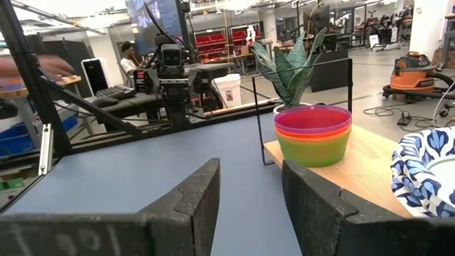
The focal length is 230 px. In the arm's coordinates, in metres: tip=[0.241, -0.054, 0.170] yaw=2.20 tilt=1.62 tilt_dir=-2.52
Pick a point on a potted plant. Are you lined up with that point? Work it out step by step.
Potted plant: at (289, 81)
Where the gripper would land if lowered vertically: below the image
Error right in the image ≈ 0.123 m
Error up in the image ≈ 0.422 m
Image right, in the arm's axes = (cos(yaw), sin(yaw)) = (cos(2.20), sin(2.20)) = (-0.589, 0.808)
Image up, in the arm's axes = (-sin(yaw), cos(yaw)) = (-0.808, -0.589)
Move = error right * image right + error up * image up = 0.123 * (-0.589, 0.808) + 0.422 * (-0.808, -0.589) = (-0.413, -0.149) m
Target = tip + move = (0.241, -0.054) + (-0.413, -0.149) = (-0.172, -0.203) m
Distance to move = sqrt((-0.413)^2 + (-0.149)^2) = 0.439 m
Lined up (within 0.02 m)? 0.439 >= 0.02, so no
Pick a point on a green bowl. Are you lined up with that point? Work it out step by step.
Green bowl: at (321, 153)
Where the gripper would land if lowered vertically: below the image
Error right in the image ≈ 0.113 m
Error up in the image ≈ 0.216 m
Image right, in the arm's axes = (cos(yaw), sin(yaw)) = (cos(2.20), sin(2.20)) = (-0.589, 0.808)
Image up, in the arm's axes = (-sin(yaw), cos(yaw)) = (-0.808, -0.589)
Move = error right * image right + error up * image up = 0.113 * (-0.589, 0.808) + 0.216 * (-0.808, -0.589) = (-0.241, -0.036) m
Target = tip + move = (0.241, -0.054) + (-0.241, -0.036) = (0.000, -0.090) m
Distance to move = sqrt((-0.241)^2 + (-0.036)^2) = 0.244 m
Lined up (within 0.02 m)? 0.244 >= 0.02, so no
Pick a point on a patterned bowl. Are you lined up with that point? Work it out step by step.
Patterned bowl: at (422, 166)
Where the gripper would land if lowered vertically: below the image
Error right in the image ≈ 0.170 m
Error up in the image ≈ 0.105 m
Image right, in the arm's axes = (cos(yaw), sin(yaw)) = (cos(2.20), sin(2.20)) = (-0.589, 0.808)
Image up, in the arm's axes = (-sin(yaw), cos(yaw)) = (-0.808, -0.589)
Move = error right * image right + error up * image up = 0.170 * (-0.589, 0.808) + 0.105 * (-0.808, -0.589) = (-0.185, 0.076) m
Target = tip + move = (0.241, -0.054) + (-0.185, 0.076) = (0.056, 0.022) m
Distance to move = sqrt((-0.185)^2 + 0.076^2) = 0.200 m
Lined up (within 0.02 m)? 0.200 >= 0.02, so no
